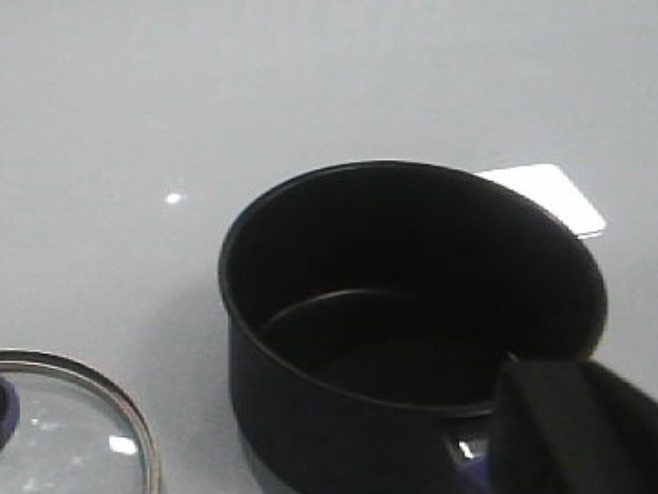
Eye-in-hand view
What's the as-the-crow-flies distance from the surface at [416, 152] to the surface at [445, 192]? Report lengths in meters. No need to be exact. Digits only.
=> 0.18
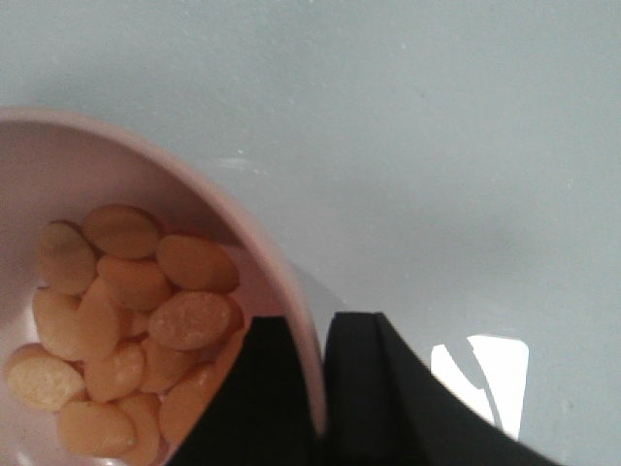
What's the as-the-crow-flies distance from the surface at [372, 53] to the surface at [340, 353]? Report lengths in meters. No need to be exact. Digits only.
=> 0.10
